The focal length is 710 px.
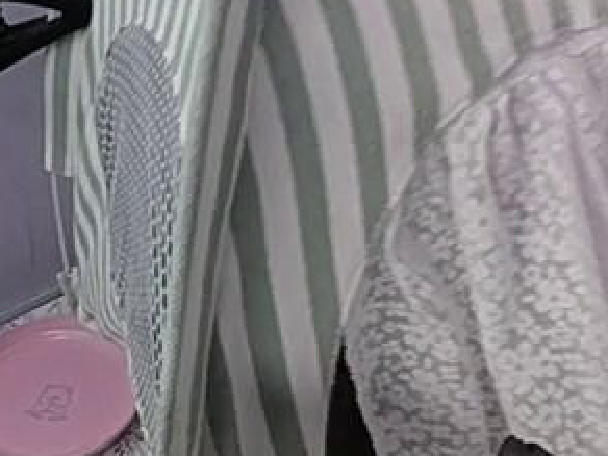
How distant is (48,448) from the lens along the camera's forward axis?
0.60 m

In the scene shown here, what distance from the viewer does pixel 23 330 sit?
2.291 feet

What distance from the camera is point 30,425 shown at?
0.62 m

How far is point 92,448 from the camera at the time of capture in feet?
1.91

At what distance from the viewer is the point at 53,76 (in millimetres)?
378

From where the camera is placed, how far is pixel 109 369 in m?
0.67

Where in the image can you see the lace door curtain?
(579, 311)

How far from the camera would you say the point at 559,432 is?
11.1 centimetres

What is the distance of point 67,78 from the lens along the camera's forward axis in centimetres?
37.1

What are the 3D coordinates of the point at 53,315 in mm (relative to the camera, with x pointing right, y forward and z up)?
(-276, 756, -102)
